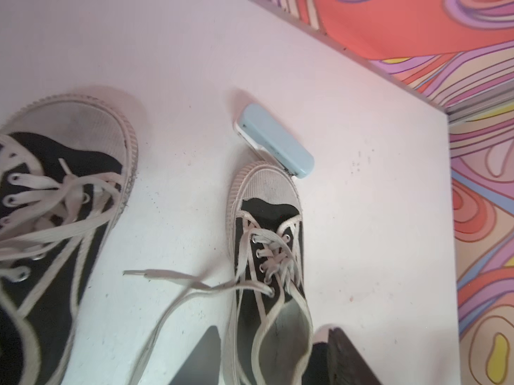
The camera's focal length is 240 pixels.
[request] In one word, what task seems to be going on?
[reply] lacing
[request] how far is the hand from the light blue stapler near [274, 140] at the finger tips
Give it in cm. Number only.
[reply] 22
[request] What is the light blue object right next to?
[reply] the toe of a shoe
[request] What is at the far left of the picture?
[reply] a black and white sneaker
